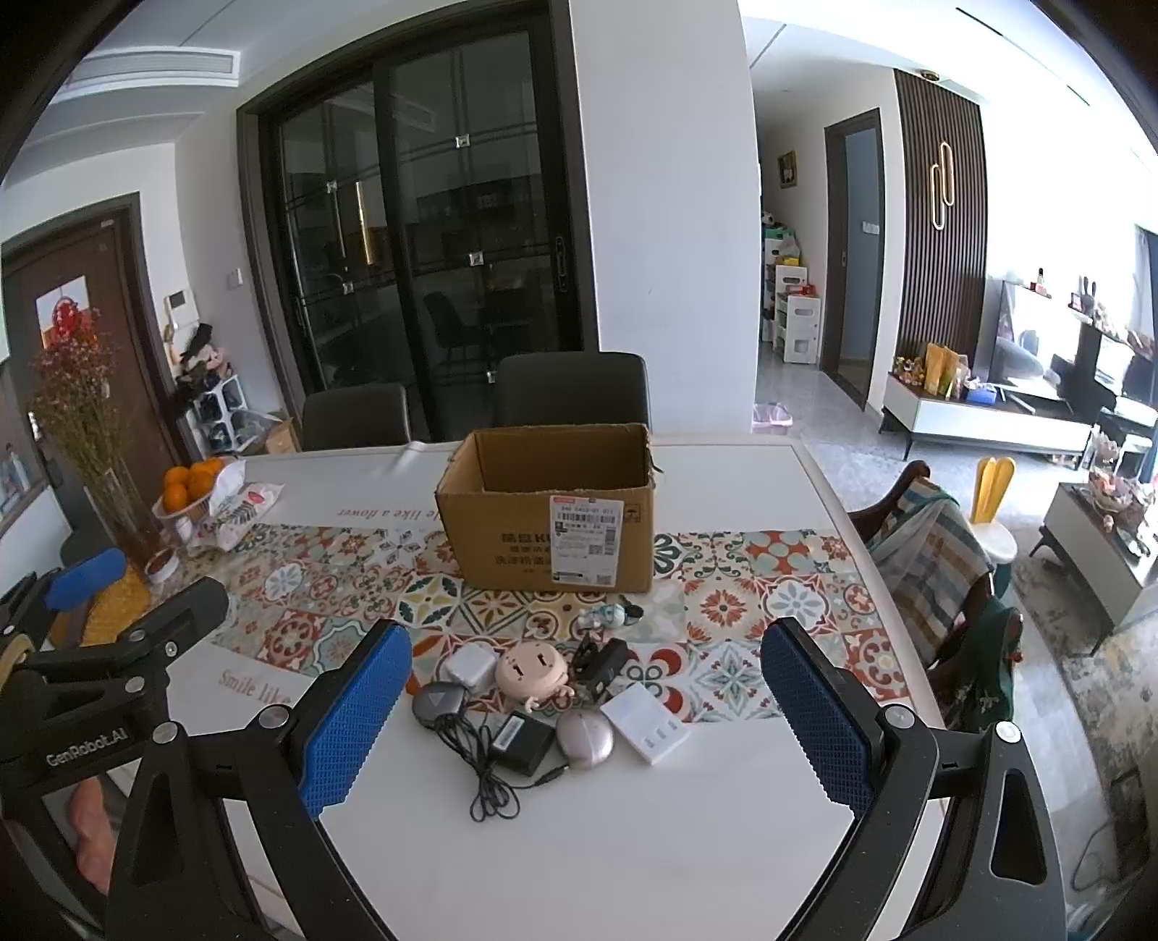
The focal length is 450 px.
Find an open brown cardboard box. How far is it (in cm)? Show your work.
Position in the image: (551, 507)
Edges: (438, 508), (652, 508)
Size in pixels = 652 - 438 = 214 px
Real size ~ 22.5 cm
Distance = focal length * real size / size in pixels = 450 * 22.5 / 214 = 47.3 cm
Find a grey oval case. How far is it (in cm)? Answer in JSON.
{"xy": [585, 737], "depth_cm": 33.7}
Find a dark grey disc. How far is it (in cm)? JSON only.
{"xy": [438, 703], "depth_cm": 37.1}
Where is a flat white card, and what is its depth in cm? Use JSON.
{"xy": [646, 732], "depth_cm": 34.7}
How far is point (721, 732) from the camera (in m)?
0.353
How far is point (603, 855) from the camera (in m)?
0.268
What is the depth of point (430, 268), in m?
1.505
